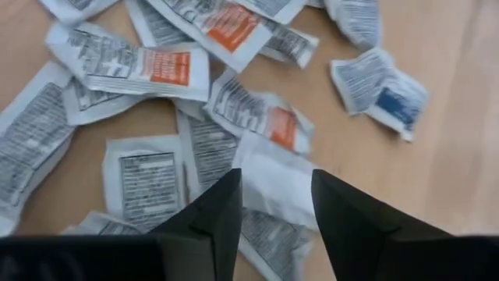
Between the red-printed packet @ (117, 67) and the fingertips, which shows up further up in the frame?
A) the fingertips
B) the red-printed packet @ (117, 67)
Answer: B)
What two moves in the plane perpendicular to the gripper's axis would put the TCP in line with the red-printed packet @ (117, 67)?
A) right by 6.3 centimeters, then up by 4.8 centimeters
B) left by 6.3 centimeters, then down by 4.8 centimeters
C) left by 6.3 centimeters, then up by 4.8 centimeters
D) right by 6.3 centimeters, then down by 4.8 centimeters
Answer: C)
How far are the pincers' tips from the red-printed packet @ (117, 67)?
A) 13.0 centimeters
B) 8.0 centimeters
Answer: B)
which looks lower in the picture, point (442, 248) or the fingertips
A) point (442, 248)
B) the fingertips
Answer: A)
